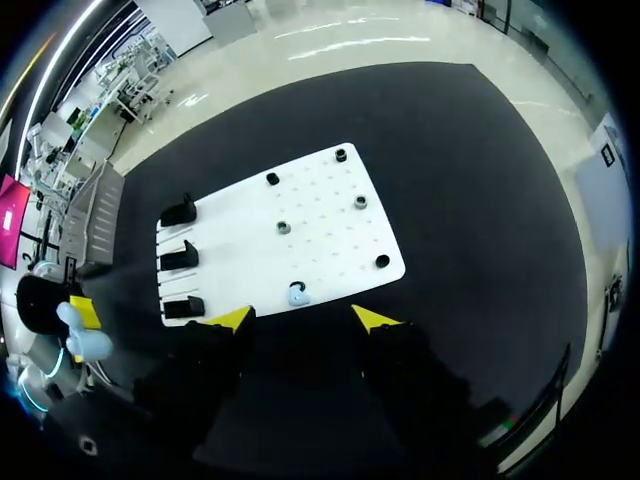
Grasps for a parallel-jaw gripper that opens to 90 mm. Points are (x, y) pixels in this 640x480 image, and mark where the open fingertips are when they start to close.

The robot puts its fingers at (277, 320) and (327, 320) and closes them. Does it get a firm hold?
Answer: No

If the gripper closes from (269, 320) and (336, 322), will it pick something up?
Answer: No

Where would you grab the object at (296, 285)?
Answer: [[281, 292], [323, 293]]

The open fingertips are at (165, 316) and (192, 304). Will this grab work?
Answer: No

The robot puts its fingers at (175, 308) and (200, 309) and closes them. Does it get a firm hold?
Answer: No

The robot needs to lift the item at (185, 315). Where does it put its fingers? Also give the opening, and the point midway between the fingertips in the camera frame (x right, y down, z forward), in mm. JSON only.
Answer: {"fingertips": [[184, 291], [190, 326]], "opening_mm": 43, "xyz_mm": [-142, 89, 208]}

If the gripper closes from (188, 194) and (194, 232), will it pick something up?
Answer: Yes

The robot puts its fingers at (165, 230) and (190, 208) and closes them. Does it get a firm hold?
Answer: No

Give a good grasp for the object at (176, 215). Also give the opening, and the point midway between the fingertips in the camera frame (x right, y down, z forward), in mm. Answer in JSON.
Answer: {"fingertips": [[174, 239], [180, 202]], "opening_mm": 54, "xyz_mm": [-177, -19, 247]}

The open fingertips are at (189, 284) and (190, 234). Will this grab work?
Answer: Yes

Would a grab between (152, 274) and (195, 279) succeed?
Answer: No

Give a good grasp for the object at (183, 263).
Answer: [[178, 241], [181, 285]]

